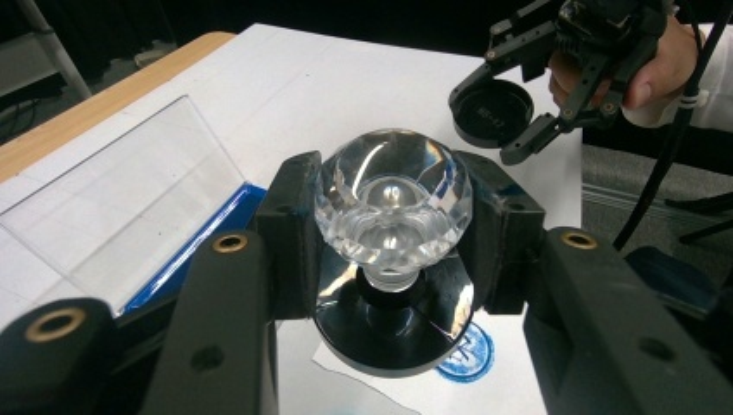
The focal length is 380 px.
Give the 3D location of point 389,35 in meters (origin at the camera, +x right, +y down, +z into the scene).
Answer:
(0.051, -0.390, 0.845)

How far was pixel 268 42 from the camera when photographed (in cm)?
56.0

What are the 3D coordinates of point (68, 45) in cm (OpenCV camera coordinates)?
(-130.5, -70.9, 162.6)

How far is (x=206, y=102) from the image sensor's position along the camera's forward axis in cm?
44.4

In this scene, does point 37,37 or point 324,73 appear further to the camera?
point 37,37

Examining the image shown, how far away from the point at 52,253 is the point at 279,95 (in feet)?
0.981

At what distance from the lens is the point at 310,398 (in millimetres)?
214

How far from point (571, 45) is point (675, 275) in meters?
0.227

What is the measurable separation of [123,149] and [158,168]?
0.028m

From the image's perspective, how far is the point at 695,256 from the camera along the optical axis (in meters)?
1.070

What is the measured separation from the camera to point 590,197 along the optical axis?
1.215 metres

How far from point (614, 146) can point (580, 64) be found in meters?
1.166

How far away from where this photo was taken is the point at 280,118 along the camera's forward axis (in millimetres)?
419

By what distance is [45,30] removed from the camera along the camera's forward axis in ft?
4.531

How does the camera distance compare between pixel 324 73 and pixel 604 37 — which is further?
pixel 324 73

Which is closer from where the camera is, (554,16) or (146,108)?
(554,16)

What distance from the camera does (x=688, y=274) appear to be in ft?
1.086

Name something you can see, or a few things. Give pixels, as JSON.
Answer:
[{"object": "stamp", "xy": [393, 203]}]
